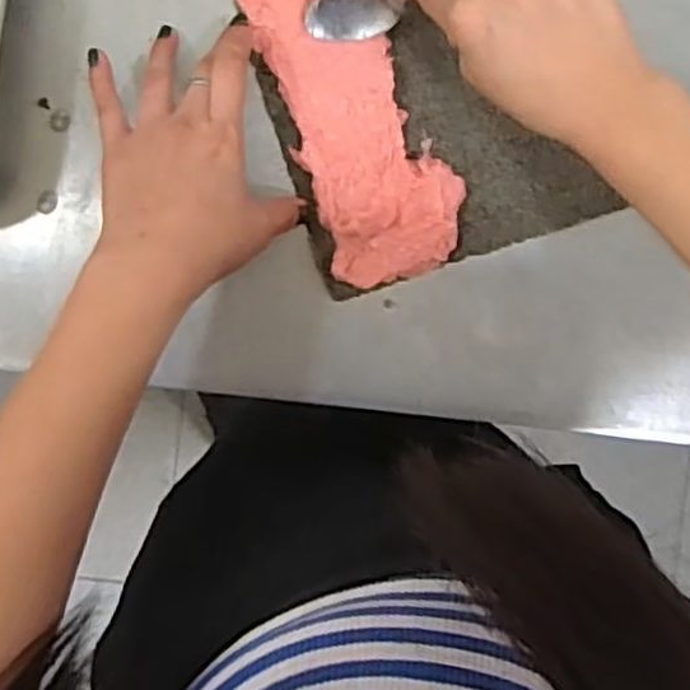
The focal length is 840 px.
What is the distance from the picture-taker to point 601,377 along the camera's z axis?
1.638 ft

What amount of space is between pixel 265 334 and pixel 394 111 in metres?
0.144

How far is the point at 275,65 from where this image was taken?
451 mm

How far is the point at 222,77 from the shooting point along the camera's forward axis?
406 millimetres

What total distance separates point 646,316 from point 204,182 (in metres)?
0.273

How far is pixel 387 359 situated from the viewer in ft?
1.603

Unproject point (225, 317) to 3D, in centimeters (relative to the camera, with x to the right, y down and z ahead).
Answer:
(-6.7, -1.7, 47.2)

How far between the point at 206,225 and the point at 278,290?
0.335 feet

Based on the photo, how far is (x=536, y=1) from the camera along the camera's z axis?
341mm

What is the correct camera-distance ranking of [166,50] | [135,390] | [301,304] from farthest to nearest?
[301,304] > [166,50] > [135,390]

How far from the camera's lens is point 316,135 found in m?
0.460

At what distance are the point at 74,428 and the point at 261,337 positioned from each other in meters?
0.154

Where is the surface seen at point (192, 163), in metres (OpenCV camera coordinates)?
(-0.073, -0.086, 0.390)

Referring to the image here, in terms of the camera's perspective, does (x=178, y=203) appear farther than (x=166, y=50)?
No

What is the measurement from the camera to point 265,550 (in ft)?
1.429

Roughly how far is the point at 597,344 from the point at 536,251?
0.063 metres

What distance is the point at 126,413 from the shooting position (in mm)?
356

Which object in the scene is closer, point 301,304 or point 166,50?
point 166,50

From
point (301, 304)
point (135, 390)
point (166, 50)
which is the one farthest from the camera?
point (301, 304)

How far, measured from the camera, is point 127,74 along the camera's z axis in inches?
17.56

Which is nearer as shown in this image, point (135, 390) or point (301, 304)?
point (135, 390)

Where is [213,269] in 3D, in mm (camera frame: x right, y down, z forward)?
(-61, -36, 383)

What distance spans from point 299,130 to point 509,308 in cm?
15.8
